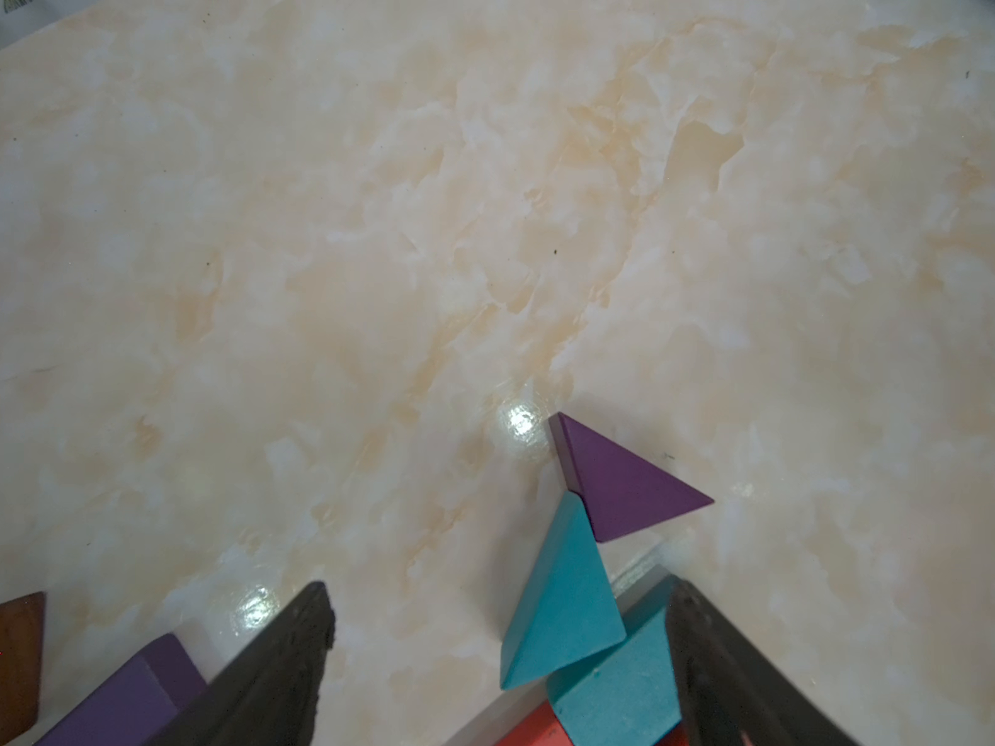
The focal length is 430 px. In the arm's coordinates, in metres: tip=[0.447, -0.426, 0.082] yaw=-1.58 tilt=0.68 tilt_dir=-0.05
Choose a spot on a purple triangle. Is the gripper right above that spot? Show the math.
Purple triangle: pixel (635, 497)
Going straight down, the gripper lands at: (496, 549)
Gap right in the picture ≈ 0.045 m
Gap up in the picture ≈ 0.019 m
Picture right, in the arm's axes = (cos(yaw), sin(yaw)) = (cos(-1.58), sin(-1.58)) = (-0.009, -1.000)
Picture up, in the arm's axes = (-sin(yaw), cos(yaw)) = (1.000, -0.009)
Move = gap right × picture right + gap up × picture up = 0.045 × (-0.009, -1.000) + 0.019 × (1.000, -0.009) = (0.019, -0.045) m
Goal = tip + move = (0.447, -0.426) + (0.019, -0.045) = (0.466, -0.471) m
Length of the move = √(0.019² + (-0.045)²) = 0.049 m
Lined up (within 0.02 m)? 0.049 ≥ 0.02, so no
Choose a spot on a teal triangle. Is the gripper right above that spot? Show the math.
Teal triangle: pixel (564, 625)
Going straight down, the gripper lands at: (496, 549)
Gap right in the picture ≈ 0.020 m
Gap up in the picture ≈ -0.016 m
Picture right, in the arm's axes = (cos(yaw), sin(yaw)) = (cos(-1.58), sin(-1.58)) = (-0.009, -1.000)
Picture up, in the arm's axes = (-sin(yaw), cos(yaw)) = (1.000, -0.009)
Move = gap right × picture right + gap up × picture up = 0.020 × (-0.009, -1.000) + (-0.016) × (1.000, -0.009) = (-0.016, -0.020) m
Goal = tip + move = (0.447, -0.426) + (-0.016, -0.020) = (0.431, -0.446) m
Length of the move = √((-0.016)² + (-0.020)²) = 0.026 m
Lined up (within 0.02 m)? 0.026 ≥ 0.02, so no
